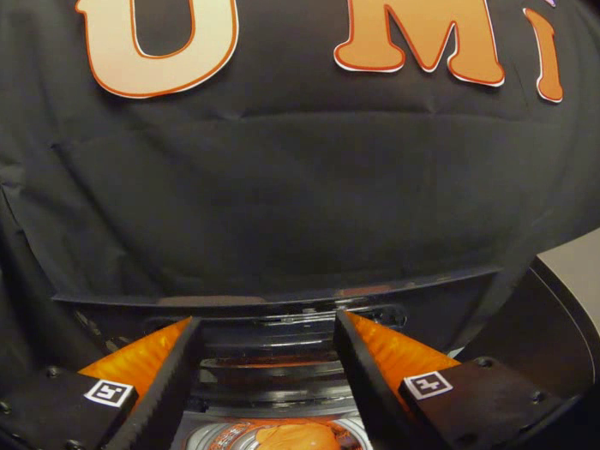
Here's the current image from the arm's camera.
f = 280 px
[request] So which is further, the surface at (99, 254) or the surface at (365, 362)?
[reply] the surface at (99, 254)
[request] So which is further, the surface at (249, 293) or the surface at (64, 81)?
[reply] the surface at (249, 293)
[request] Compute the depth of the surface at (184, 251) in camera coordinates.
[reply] roughly 22.8 inches
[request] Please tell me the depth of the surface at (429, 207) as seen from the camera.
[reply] roughly 21.7 inches
